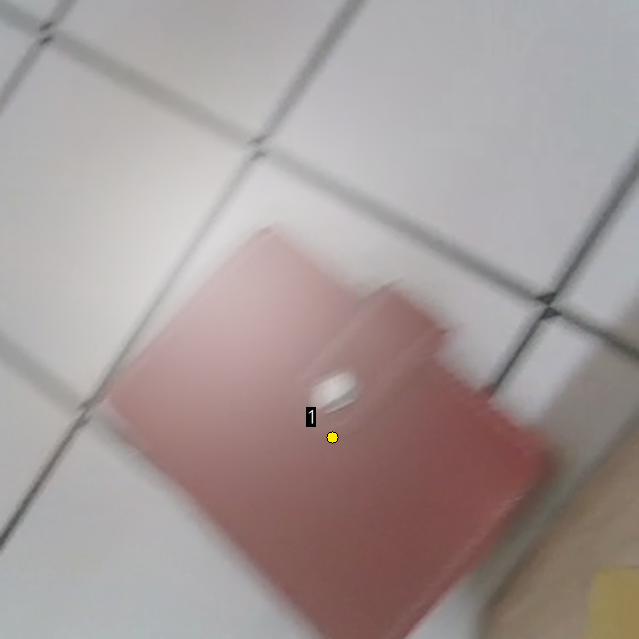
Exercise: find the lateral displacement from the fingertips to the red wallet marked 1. right by 16 mm
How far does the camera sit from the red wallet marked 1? 205 mm
